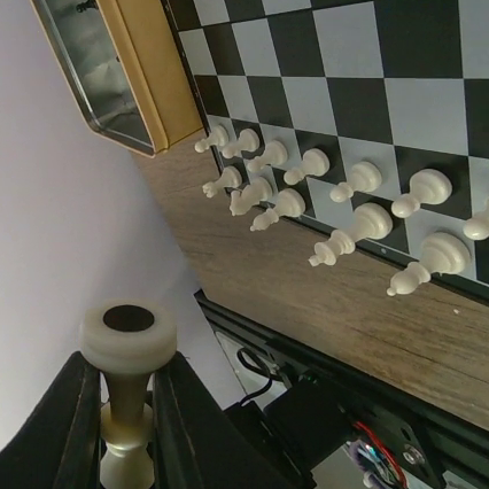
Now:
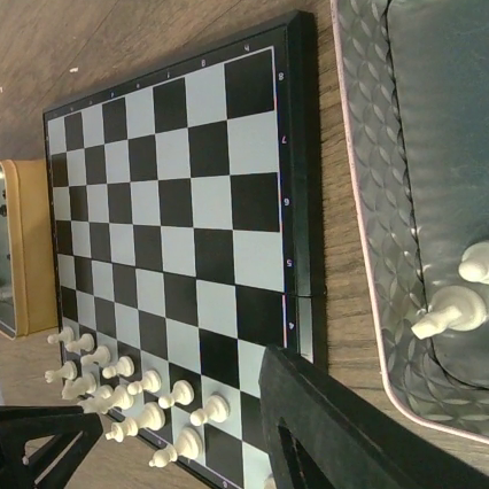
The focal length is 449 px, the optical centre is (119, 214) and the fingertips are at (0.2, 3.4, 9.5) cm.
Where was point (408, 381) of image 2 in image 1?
out of view
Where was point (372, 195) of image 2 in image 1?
out of view
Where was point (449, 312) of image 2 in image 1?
out of view
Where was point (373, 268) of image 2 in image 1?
out of view
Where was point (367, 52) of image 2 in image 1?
out of view
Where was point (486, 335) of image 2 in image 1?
out of view
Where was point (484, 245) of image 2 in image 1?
out of view
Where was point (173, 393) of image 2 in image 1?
[414, 191]
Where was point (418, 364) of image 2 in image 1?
out of view
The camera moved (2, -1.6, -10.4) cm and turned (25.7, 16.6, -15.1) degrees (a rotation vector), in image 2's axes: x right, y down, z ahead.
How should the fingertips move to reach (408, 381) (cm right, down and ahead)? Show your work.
In image 1: out of view, so can't triangulate
Depth by eye ~ 16.7 cm
Right of the camera ~ 10.9 cm
Down from the camera ~ 6.3 cm
Offset = (right, down, depth) - fingertips = (10.9, 6.3, 16.7) - (0.2, 3.4, 9.5) = (10.7, 2.9, 7.2) cm
Between the fingers? no
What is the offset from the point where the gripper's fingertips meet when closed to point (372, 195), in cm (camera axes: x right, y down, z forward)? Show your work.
In image 1: out of view, so can't triangulate
Depth by eye ~ 17.2 cm
Right of the camera = (x - centre x) * depth / focal length = (372 - 119) * 17.2 / 449 = 9.7 cm
Down from the camera = (y - centre y) * depth / focal length = (195 - 214) * 17.2 / 449 = -0.7 cm
Offset = (right, down, depth) - fingertips = (9.7, -0.7, 17.2) - (0.2, 3.4, 9.5) = (9.5, -4.1, 7.7) cm
Between the fingers? no
